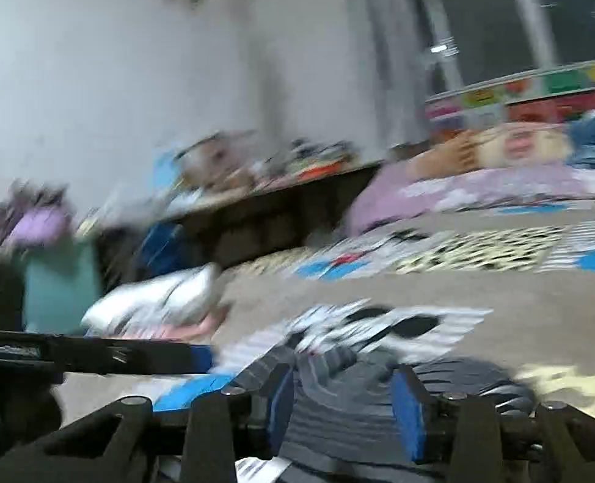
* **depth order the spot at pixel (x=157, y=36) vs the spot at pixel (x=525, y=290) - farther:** the spot at pixel (x=157, y=36)
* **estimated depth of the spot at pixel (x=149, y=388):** 48.5cm
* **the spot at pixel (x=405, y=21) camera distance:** 173.7cm
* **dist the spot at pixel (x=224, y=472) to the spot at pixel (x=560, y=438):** 5.7cm
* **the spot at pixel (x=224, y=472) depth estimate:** 6.4cm
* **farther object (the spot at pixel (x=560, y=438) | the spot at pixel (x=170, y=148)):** the spot at pixel (x=170, y=148)
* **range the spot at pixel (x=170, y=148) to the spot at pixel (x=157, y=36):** 60.9cm
